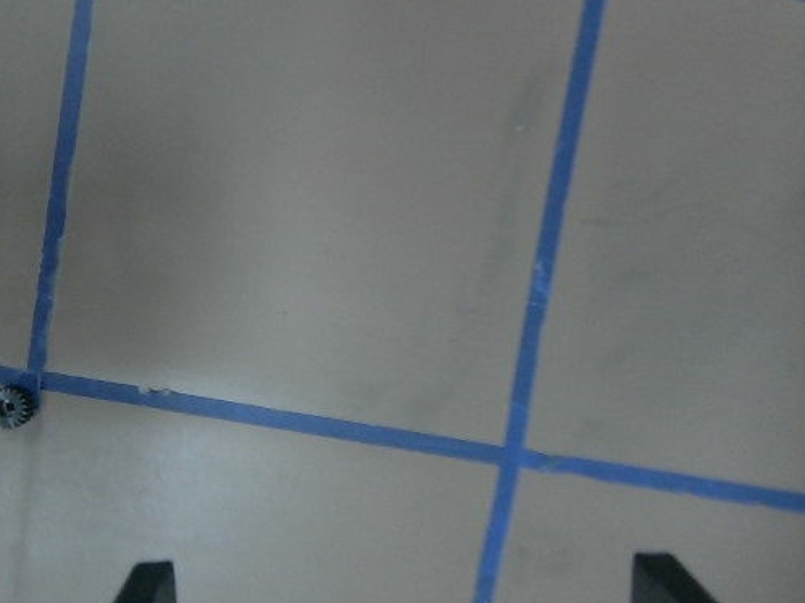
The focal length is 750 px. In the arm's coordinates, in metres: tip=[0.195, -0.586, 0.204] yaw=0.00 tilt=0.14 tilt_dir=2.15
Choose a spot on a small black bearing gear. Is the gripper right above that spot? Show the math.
Small black bearing gear: pixel (12, 403)
Where the gripper would land: (402, 419)
Offset right in the picture ~ -0.199 m
Offset up in the picture ~ 0.011 m
Picture right, in the arm's axes = (cos(yaw), sin(yaw)) = (cos(0.00), sin(0.00)) = (1.000, 0.000)
Picture up, in the arm's axes = (-sin(yaw), cos(yaw)) = (0.000, 1.000)
Move = offset right * picture right + offset up * picture up = -0.199 * (1.000, 0.000) + 0.011 * (0.000, 1.000) = (-0.199, 0.011) m
Target = tip + move = (0.195, -0.586) + (-0.199, 0.011) = (-0.004, -0.575) m
Length of the move = sqrt((-0.199)**2 + 0.011**2) = 0.199 m
Lined up (within 0.02 m)? 0.199 >= 0.02, so no
